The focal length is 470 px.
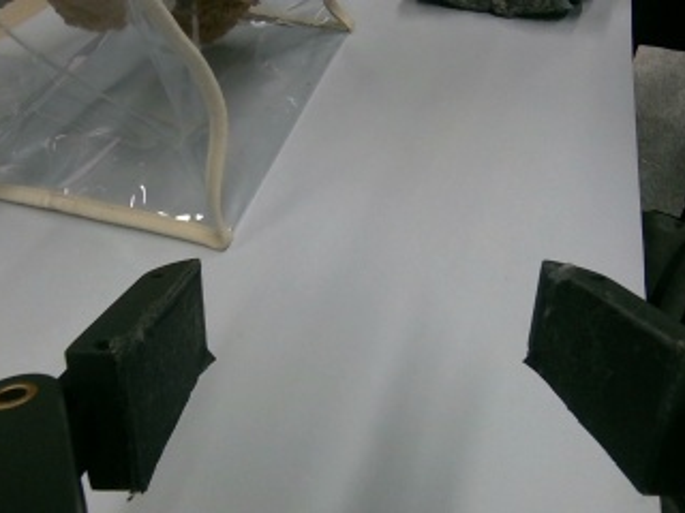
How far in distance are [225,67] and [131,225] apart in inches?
6.43

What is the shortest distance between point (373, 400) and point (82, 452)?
149 mm

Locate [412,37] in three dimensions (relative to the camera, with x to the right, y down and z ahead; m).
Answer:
(0.057, -0.180, 0.381)

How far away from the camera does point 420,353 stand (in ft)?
0.709

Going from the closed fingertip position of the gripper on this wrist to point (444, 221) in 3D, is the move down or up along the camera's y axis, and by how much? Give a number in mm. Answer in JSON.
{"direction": "up", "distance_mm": 27}

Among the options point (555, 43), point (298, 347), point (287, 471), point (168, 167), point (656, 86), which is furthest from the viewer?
point (656, 86)

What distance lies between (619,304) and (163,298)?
0.075 metres

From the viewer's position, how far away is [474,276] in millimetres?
242

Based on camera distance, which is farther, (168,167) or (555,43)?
(555,43)

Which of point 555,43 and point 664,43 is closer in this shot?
point 555,43

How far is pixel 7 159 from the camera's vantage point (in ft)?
0.964

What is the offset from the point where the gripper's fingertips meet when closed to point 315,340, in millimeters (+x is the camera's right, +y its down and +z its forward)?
(-19, 33, 106)

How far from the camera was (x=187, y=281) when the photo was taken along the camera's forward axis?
0.086 m

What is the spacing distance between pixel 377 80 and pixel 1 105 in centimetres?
27.6

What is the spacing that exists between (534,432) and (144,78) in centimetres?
34.7

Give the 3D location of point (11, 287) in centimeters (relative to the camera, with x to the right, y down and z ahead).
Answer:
(-17.3, 1.6, 23.5)

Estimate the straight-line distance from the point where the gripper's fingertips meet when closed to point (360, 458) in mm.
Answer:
105

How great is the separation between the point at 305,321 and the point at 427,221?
0.092 metres

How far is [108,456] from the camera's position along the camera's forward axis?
6.7cm

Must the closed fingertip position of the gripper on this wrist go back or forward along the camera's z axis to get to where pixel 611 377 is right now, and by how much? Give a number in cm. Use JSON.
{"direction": "back", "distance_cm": 3.9}

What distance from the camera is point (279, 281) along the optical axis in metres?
0.239

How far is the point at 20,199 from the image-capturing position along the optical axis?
0.886ft

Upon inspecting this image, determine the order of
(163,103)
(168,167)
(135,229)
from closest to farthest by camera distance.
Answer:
(135,229), (168,167), (163,103)

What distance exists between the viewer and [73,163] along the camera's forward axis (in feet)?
0.956

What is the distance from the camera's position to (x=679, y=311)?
34.3 centimetres

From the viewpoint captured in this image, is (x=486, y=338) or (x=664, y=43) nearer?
(x=486, y=338)

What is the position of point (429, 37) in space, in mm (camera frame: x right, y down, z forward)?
(71, -179, 381)
